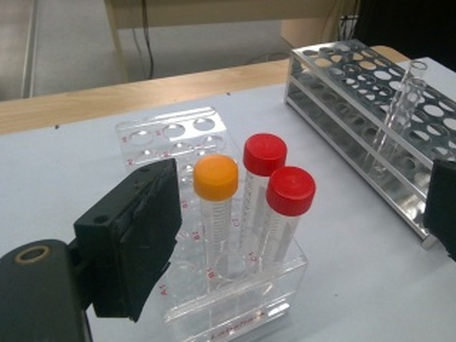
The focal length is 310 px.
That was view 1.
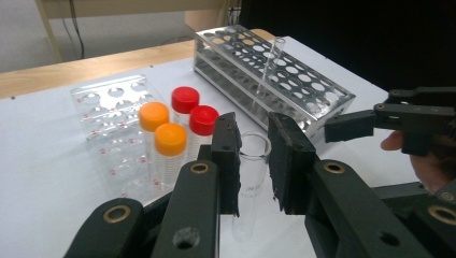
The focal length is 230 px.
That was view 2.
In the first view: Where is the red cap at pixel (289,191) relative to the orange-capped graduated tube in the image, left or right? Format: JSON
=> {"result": "right"}
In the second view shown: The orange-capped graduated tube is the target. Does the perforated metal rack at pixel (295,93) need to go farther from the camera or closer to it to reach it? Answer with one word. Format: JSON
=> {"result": "closer"}
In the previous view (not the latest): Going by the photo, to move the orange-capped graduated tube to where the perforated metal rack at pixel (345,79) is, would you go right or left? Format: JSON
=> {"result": "right"}
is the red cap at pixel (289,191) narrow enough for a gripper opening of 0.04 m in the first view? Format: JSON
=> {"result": true}
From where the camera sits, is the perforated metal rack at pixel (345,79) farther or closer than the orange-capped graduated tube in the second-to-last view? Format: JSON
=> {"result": "farther"}
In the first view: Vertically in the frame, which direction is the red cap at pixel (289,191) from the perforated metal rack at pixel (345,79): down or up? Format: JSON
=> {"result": "down"}
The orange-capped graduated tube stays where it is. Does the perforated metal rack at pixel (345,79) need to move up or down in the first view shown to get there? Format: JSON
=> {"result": "down"}
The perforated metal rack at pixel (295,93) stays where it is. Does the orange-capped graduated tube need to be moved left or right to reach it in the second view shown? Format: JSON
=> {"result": "right"}
